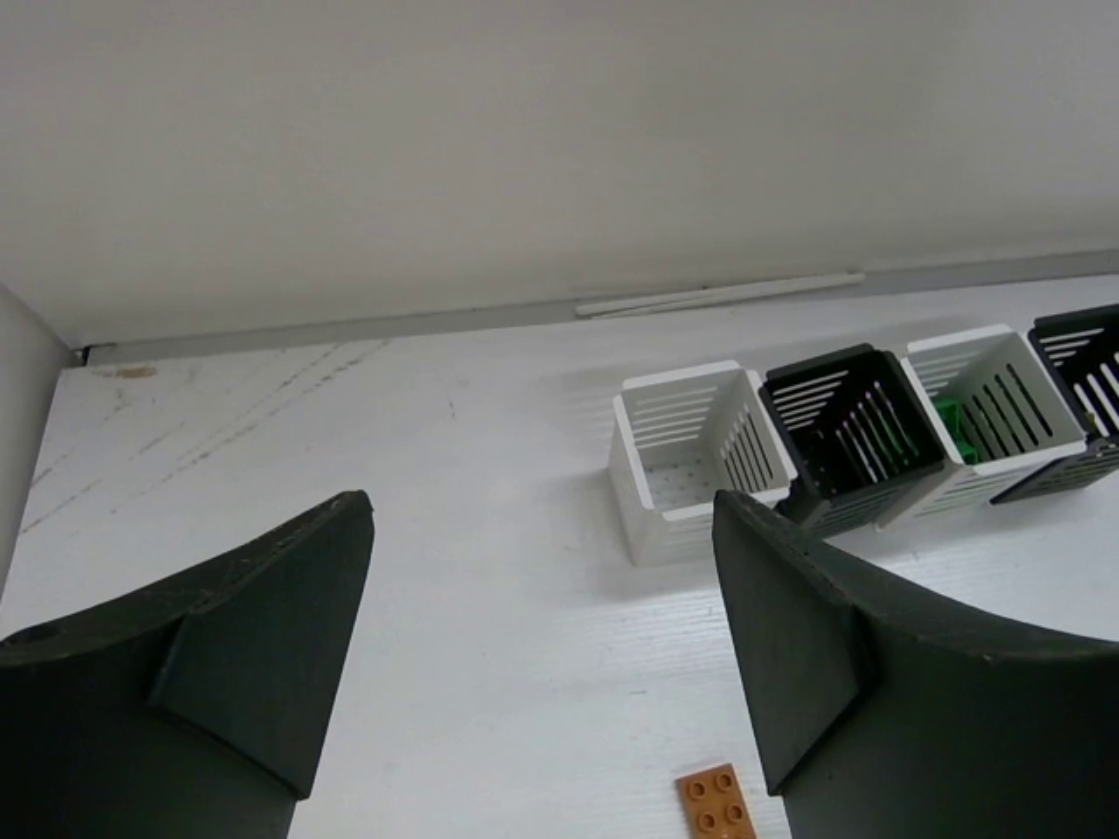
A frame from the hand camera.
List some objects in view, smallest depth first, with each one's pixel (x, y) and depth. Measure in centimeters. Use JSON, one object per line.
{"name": "white plastic basket", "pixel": [1018, 422], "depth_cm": 41.3}
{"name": "black plastic basket", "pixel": [857, 436], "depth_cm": 44.0}
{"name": "white plastic basket", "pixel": [684, 436], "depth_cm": 45.8}

